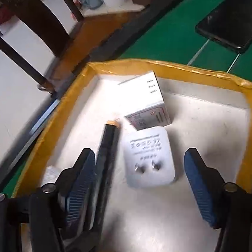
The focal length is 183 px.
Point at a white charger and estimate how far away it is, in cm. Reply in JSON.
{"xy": [151, 158], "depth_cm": 14.4}
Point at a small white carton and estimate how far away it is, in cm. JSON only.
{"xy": [148, 99], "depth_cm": 14.5}
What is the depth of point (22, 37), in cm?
207.1
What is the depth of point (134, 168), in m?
0.143
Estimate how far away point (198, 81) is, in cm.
15.7
